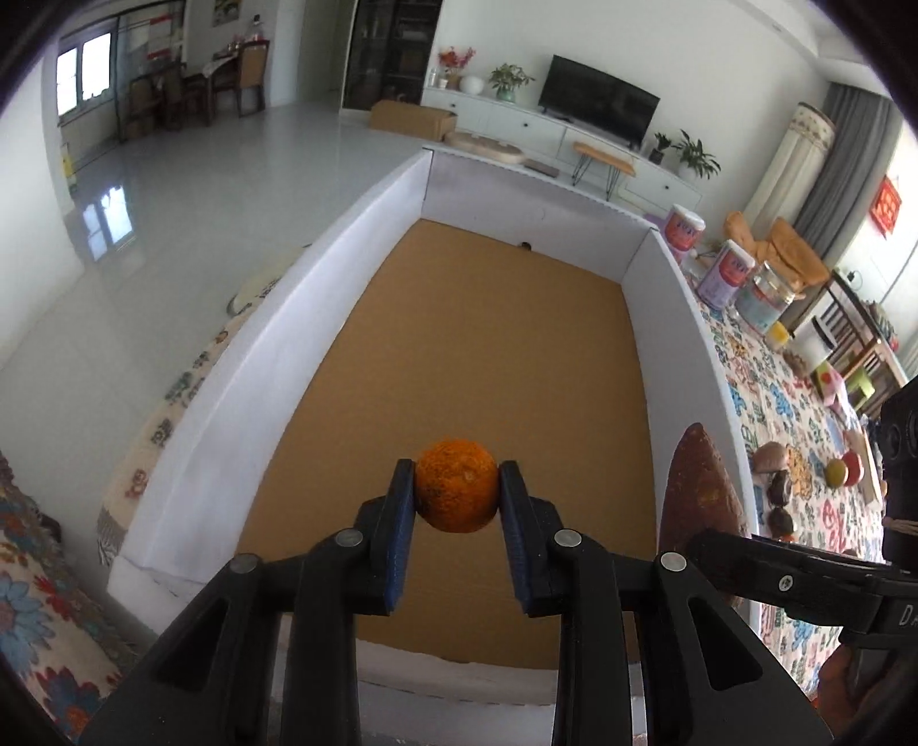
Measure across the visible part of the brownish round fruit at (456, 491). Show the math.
True size ≈ 3.1 cm
Edges: (456, 439), (456, 532)
Apparent size = 532 − 439 = 93 px
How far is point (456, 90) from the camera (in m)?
2.161
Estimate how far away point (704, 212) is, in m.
2.135
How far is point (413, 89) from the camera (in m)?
2.209
